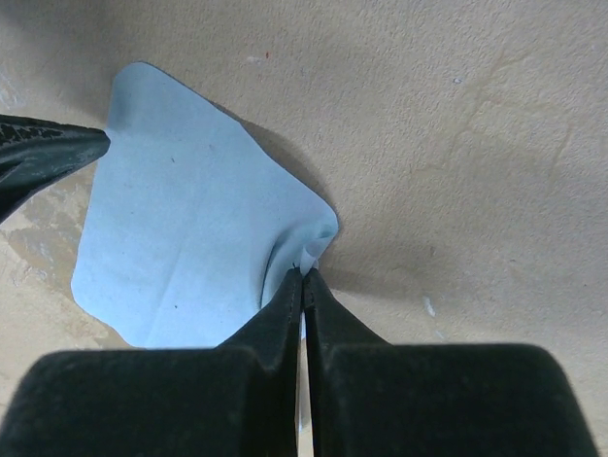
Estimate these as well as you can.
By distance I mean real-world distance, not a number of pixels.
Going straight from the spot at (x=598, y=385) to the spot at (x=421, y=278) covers eight centimetres.
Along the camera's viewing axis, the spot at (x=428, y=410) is three centimetres out.
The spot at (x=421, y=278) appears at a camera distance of fourteen centimetres.
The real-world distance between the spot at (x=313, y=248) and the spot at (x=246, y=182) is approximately three centimetres.
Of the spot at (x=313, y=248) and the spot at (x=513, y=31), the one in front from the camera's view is the spot at (x=513, y=31).
